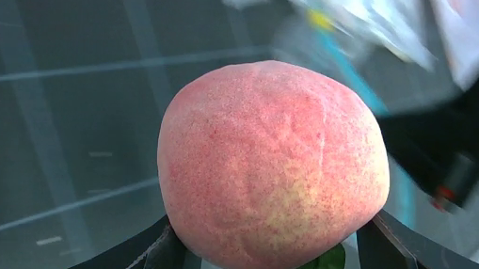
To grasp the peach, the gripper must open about 2.6 inches.
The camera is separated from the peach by 3.7 inches.
